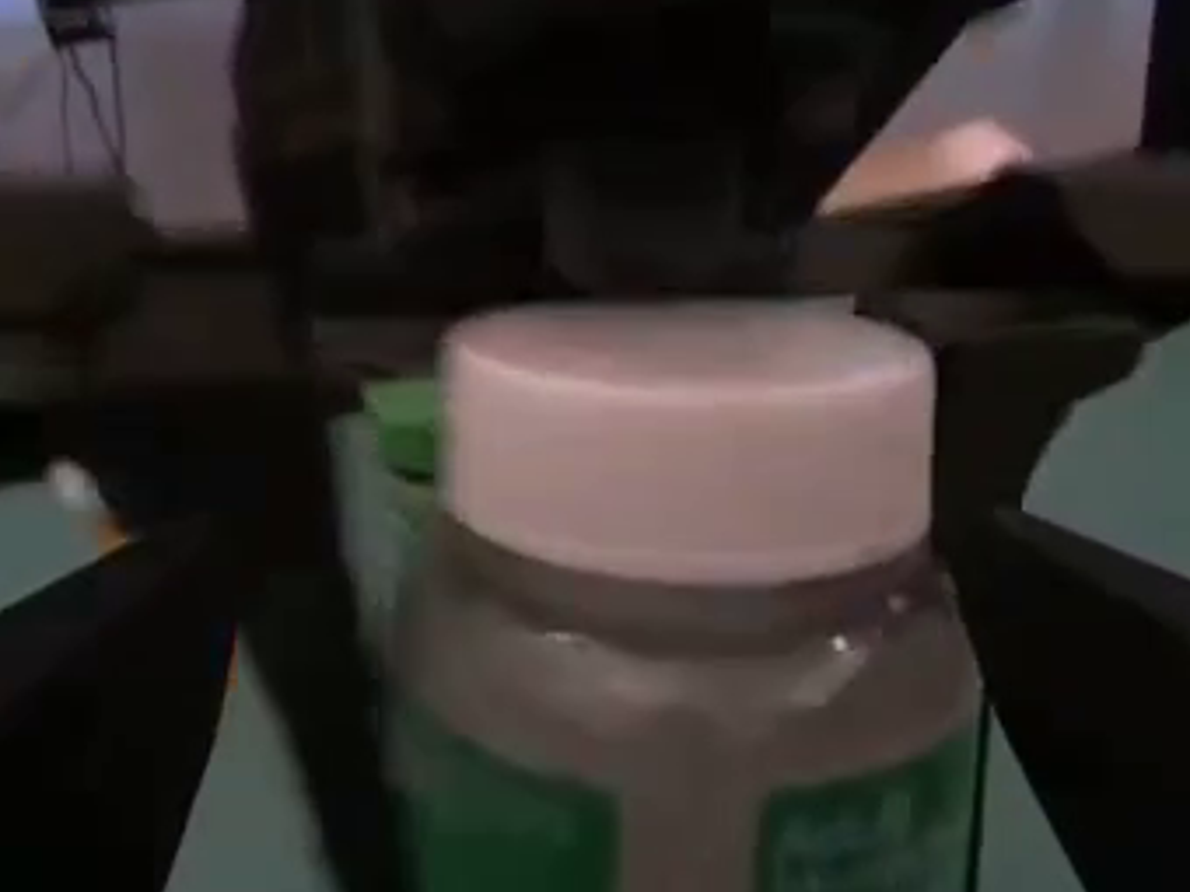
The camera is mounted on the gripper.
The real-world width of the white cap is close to 4.5 cm.
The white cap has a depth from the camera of 9.8 cm.
